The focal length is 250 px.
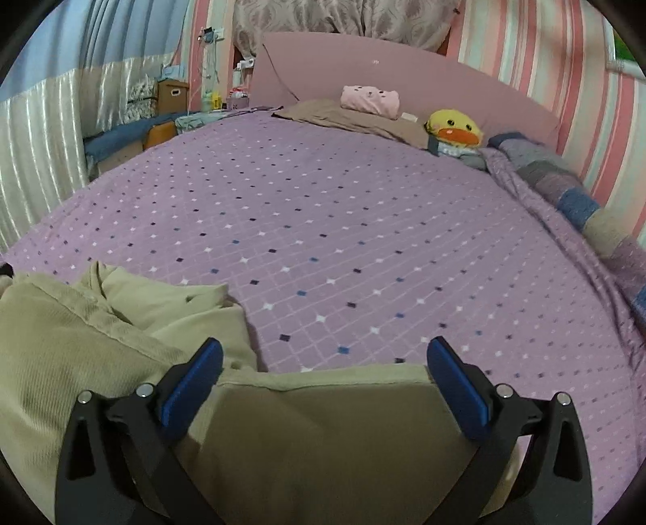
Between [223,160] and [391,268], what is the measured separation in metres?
0.431

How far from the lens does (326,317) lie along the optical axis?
22.0 centimetres

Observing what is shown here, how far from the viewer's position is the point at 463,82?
0.898m

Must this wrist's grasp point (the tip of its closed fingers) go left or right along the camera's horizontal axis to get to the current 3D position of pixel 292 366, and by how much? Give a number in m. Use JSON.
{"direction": "left", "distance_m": 0.026}

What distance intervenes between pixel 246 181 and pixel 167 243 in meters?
0.196

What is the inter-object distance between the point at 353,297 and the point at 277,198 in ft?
0.695

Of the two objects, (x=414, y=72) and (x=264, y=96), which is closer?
(x=414, y=72)

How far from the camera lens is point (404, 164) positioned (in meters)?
0.633

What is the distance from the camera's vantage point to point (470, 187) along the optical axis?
2.020ft

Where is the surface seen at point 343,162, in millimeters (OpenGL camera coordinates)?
(44, 242, -547)

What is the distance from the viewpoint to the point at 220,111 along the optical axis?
1.243 meters

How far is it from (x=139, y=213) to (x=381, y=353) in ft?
1.264

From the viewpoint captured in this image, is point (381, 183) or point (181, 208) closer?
point (181, 208)

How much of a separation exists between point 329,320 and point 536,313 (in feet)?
1.006

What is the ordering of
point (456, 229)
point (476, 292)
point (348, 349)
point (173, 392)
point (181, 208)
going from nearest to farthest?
point (173, 392) → point (348, 349) → point (476, 292) → point (181, 208) → point (456, 229)

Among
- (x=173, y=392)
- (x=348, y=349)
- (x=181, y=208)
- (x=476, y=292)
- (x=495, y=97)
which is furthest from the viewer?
(x=495, y=97)

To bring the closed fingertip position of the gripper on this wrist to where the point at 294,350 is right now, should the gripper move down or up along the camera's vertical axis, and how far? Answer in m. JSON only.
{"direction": "down", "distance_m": 0.031}

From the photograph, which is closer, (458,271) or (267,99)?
(458,271)

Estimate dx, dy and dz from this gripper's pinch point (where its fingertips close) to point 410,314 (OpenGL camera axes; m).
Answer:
(0.085, -0.012, -0.105)

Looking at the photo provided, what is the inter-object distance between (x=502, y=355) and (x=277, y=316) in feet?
0.781

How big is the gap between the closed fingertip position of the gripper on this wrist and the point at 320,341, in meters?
0.076

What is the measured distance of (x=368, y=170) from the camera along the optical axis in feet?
1.741

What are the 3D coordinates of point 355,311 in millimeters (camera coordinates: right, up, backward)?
(29, -43, -230)

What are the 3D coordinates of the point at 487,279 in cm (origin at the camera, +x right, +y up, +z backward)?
(23.2, -2.0, -29.7)

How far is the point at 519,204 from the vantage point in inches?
24.88

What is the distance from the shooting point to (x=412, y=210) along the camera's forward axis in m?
0.410

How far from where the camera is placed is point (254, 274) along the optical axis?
0.809 ft
